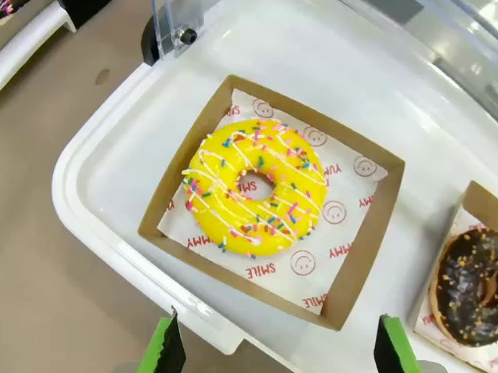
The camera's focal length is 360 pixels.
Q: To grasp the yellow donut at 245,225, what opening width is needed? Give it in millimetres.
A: 87
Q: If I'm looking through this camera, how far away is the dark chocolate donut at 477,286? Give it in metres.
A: 0.230
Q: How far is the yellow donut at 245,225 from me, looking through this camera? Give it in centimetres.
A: 21.4
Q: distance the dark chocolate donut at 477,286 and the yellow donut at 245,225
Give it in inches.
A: 6.9
